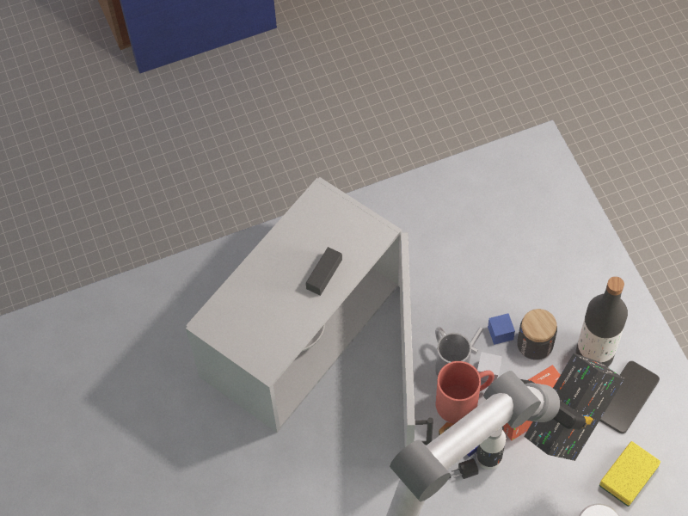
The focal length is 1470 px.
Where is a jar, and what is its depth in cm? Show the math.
Pixel: (537, 334)
Edges: (531, 359), (543, 309)
Size in pixels = sqrt((543 - 531)**2 + (359 - 309)**2) = 51 px
Actual size ~ 10.5 cm
Distance = focal length * actual size / size in pixels = 1470 * 10.5 / 51 = 302.6 cm
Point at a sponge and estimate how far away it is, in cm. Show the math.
Pixel: (629, 473)
Edges: (613, 495), (646, 451)
Size in pixels = sqrt((646 - 613)**2 + (495 - 451)**2) = 55 px
Actual size ~ 10.8 cm
Distance = focal length * actual size / size in pixels = 1470 * 10.8 / 55 = 288.7 cm
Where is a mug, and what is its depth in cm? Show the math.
Pixel: (459, 390)
Edges: (441, 415), (472, 365)
Size in pixels = sqrt((472 - 441)**2 + (415 - 365)**2) = 59 px
Actual size ~ 11.9 cm
Distance = focal length * actual size / size in pixels = 1470 * 11.9 / 59 = 296.5 cm
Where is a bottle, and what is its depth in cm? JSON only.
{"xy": [491, 451], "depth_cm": 271.9}
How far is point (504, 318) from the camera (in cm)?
291.1
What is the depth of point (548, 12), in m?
4.095
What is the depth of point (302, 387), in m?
2.885
